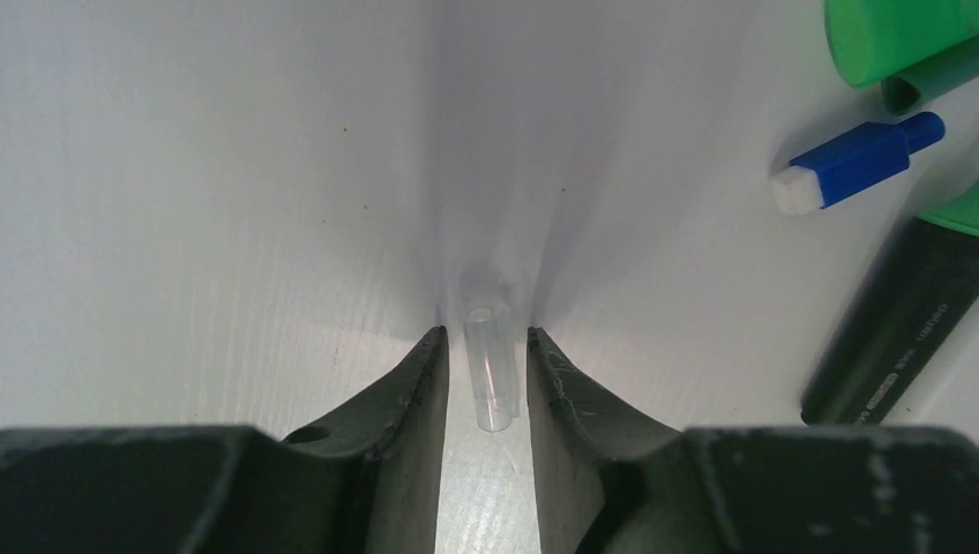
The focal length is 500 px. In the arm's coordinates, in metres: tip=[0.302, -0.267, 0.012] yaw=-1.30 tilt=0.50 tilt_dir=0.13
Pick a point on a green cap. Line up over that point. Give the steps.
Green cap: pixel (895, 35)
Spot straight below the gripper: (486, 332)
Error right in the image: about 0.095 m
Error up in the image: about 0.081 m
Image right, in the arm's axes = (cos(yaw), sin(yaw)) = (cos(-1.30), sin(-1.30)) = (0.267, -0.964)
Image up, in the arm's axes = (-sin(yaw), cos(yaw)) = (0.964, 0.267)
Move = error right * image right + error up * image up = 0.095 * (0.267, -0.964) + 0.081 * (0.964, 0.267) = (0.103, -0.070) m
New position = tip + move = (0.302, -0.267) + (0.103, -0.070) = (0.405, -0.337) m
Length of the move = sqrt(0.103^2 + (-0.070)^2) = 0.125 m
Lined up to begin with (within 0.02 m)? 0.125 >= 0.02, so no
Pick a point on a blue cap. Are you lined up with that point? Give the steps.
Blue cap: pixel (860, 164)
Spot straight below the gripper: (486, 332)
Error right in the image: about 0.096 m
Error up in the image: about 0.051 m
Image right, in the arm's axes = (cos(yaw), sin(yaw)) = (cos(-1.30), sin(-1.30)) = (0.267, -0.964)
Image up, in the arm's axes = (-sin(yaw), cos(yaw)) = (0.964, 0.267)
Move = error right * image right + error up * image up = 0.096 * (0.267, -0.964) + 0.051 * (0.964, 0.267) = (0.075, -0.079) m
New position = tip + move = (0.302, -0.267) + (0.075, -0.079) = (0.377, -0.346) m
Length of the move = sqrt(0.075^2 + (-0.079)^2) = 0.109 m
Lined up (within 0.02 m)? 0.109 >= 0.02, so no
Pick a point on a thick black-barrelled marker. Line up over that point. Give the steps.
Thick black-barrelled marker: pixel (895, 335)
Spot straight below the gripper: (486, 332)
Error right in the image: about 0.121 m
Error up in the image: about 0.001 m
Image right, in the arm's axes = (cos(yaw), sin(yaw)) = (cos(-1.30), sin(-1.30)) = (0.267, -0.964)
Image up, in the arm's axes = (-sin(yaw), cos(yaw)) = (0.964, 0.267)
Move = error right * image right + error up * image up = 0.121 * (0.267, -0.964) + 0.001 * (0.964, 0.267) = (0.033, -0.116) m
New position = tip + move = (0.302, -0.267) + (0.033, -0.116) = (0.335, -0.383) m
Length of the move = sqrt(0.033^2 + (-0.116)^2) = 0.121 m
Lined up to begin with (within 0.02 m)? 0.121 >= 0.02, so no
